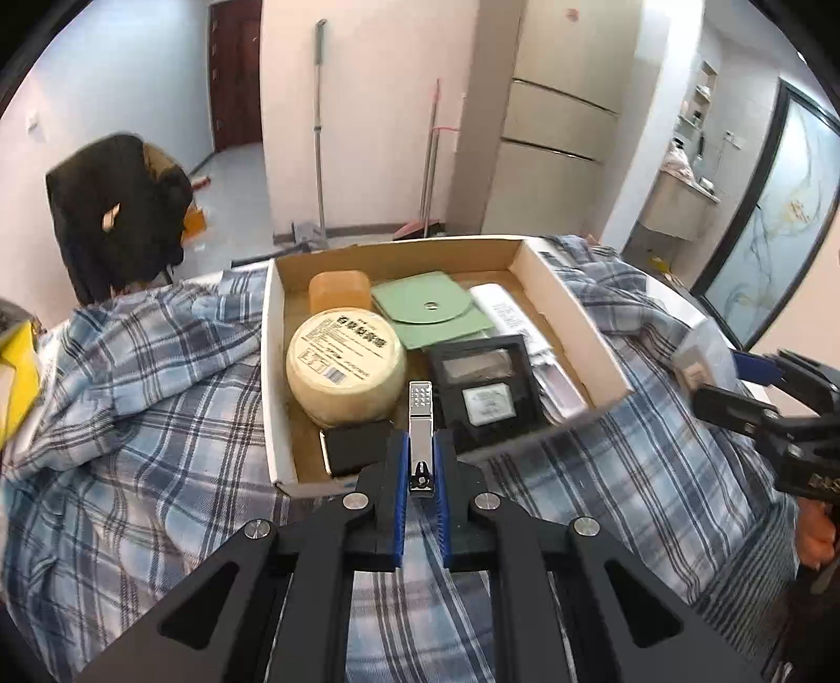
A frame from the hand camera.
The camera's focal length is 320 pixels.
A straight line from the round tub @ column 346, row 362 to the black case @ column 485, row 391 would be 80mm long.
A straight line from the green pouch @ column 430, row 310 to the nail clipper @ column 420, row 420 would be 130mm long.
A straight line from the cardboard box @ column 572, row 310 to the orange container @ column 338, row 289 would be 189mm long.
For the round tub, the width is 69mm.
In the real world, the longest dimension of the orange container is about 42mm.
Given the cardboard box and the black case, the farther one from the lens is the cardboard box.
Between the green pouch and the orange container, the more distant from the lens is the green pouch.
